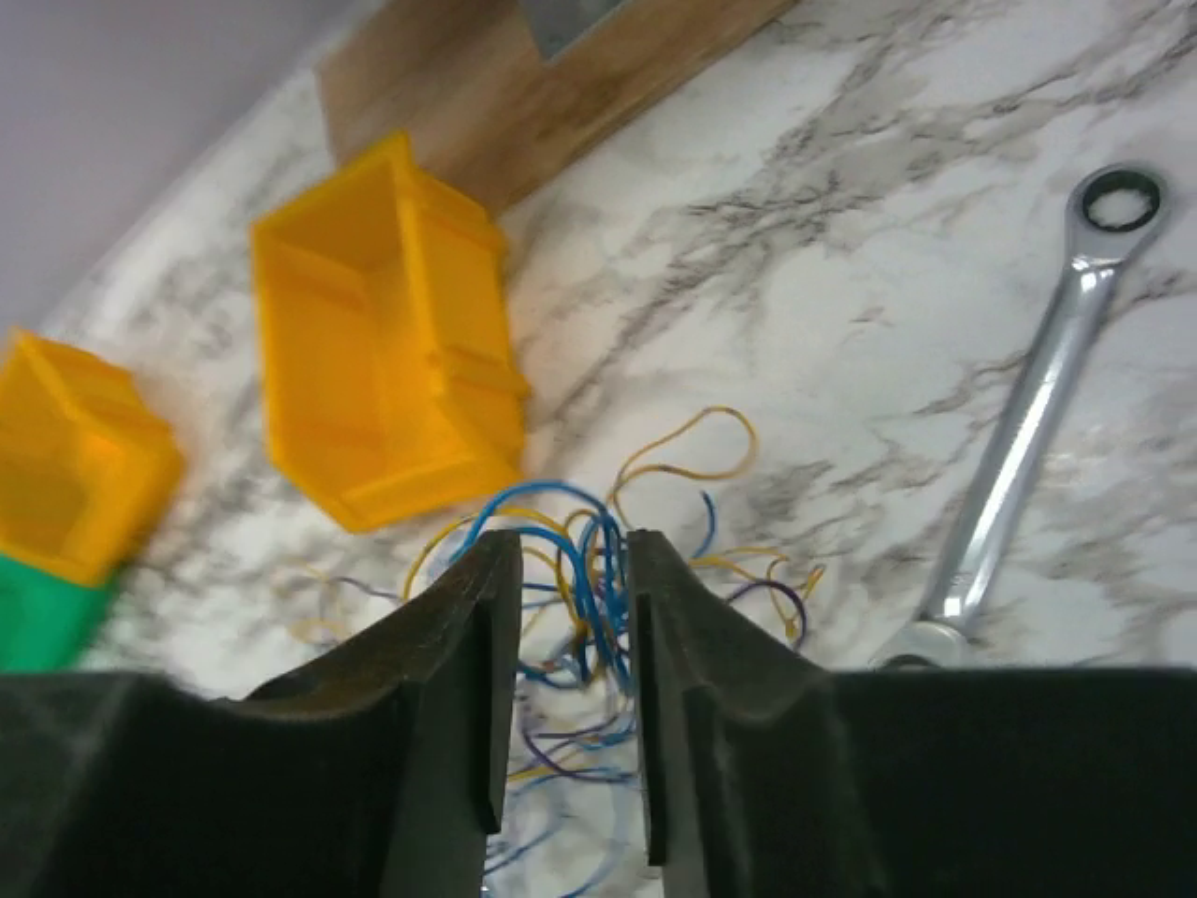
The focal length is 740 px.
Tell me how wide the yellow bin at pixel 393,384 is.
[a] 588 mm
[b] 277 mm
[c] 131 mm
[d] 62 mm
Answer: c
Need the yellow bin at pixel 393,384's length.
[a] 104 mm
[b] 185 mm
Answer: b
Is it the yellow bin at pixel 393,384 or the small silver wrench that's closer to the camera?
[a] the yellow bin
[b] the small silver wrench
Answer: b
